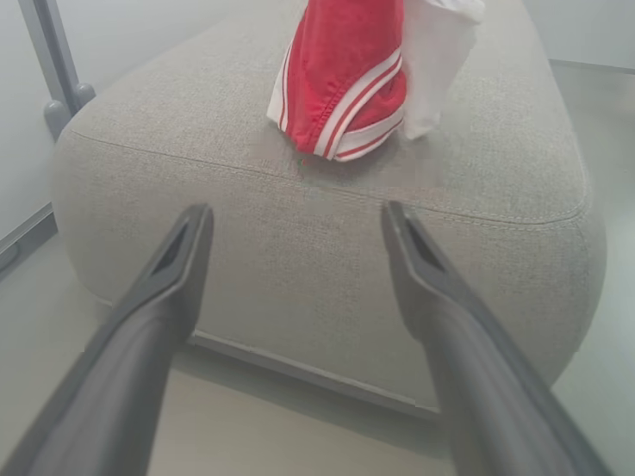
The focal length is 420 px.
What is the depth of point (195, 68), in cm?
49.4
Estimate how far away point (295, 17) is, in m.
0.63
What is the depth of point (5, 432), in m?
0.50
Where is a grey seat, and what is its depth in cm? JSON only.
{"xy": [357, 244], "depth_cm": 34.8}
